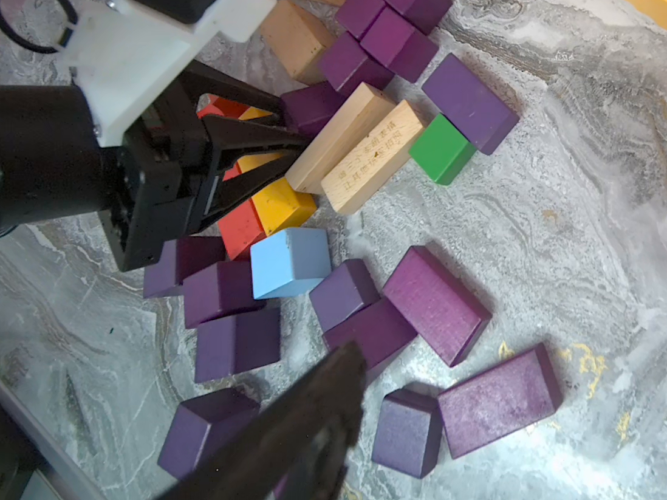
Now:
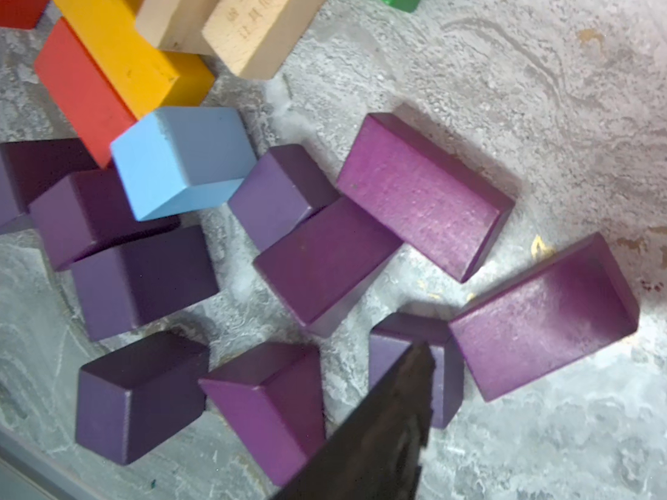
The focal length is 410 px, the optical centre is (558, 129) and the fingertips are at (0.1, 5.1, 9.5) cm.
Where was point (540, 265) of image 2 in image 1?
[502, 362]
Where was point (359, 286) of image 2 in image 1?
[381, 364]
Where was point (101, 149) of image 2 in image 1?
[235, 248]
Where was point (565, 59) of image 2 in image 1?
[534, 226]
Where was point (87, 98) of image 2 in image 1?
[234, 213]
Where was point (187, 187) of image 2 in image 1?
[292, 280]
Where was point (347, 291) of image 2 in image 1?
[372, 367]
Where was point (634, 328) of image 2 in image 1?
[557, 412]
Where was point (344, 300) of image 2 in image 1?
[369, 374]
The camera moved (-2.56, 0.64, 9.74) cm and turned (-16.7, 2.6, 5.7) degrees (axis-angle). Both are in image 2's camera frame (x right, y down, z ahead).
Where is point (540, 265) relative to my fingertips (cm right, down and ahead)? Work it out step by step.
Same point in image 1: (502, 362)
Lens distortion: small, but non-square pixels can throw off triangulation
Depth ≈ 14.2 cm
Right of the camera ≈ -0.6 cm
Down from the camera ≈ 4.4 cm
Offset = (right, down, depth) − fingertips = (-0.6, 4.4, 14.2) − (0.1, 5.1, 9.5) = (-0.7, -0.7, 4.7) cm
If I closed now, would that point be between the fingertips? no
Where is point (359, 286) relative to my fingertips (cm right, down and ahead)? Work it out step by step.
Same point in image 1: (381, 364)
Lens distortion: small, but non-square pixels can throw off triangulation
Depth ≈ 15.0 cm
Right of the camera ≈ -7.3 cm
Down from the camera ≈ 5.4 cm
Offset = (right, down, depth) − fingertips = (-7.3, 5.4, 15.0) − (0.1, 5.1, 9.5) = (-7.4, 0.3, 5.5) cm
If I closed now, would that point be between the fingertips? no
